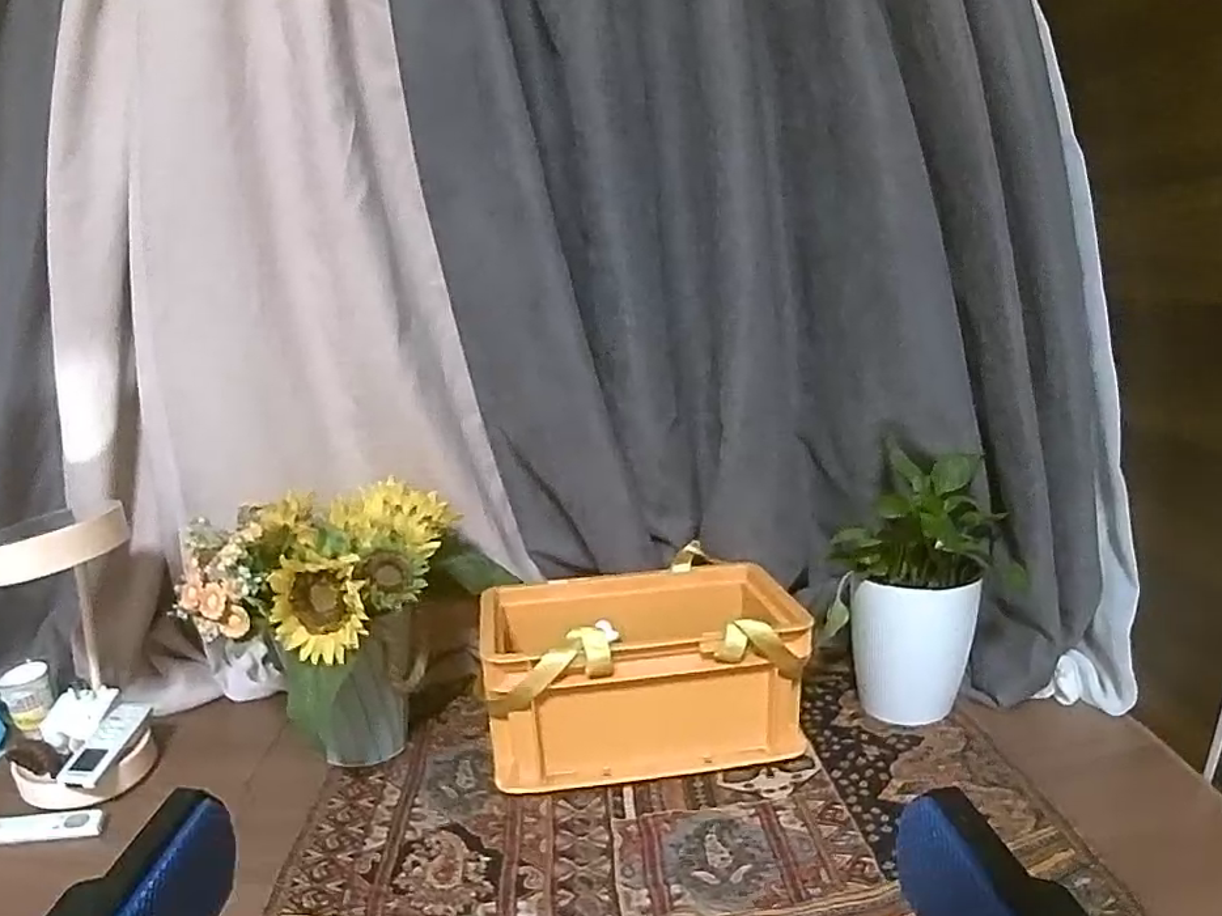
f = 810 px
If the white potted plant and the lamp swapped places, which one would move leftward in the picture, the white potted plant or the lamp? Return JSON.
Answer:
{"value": "the white potted plant"}
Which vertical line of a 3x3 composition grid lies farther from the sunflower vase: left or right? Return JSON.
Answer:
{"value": "right"}
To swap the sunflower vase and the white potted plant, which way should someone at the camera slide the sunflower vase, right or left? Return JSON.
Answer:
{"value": "right"}
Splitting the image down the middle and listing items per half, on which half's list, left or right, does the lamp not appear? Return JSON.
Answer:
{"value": "right"}
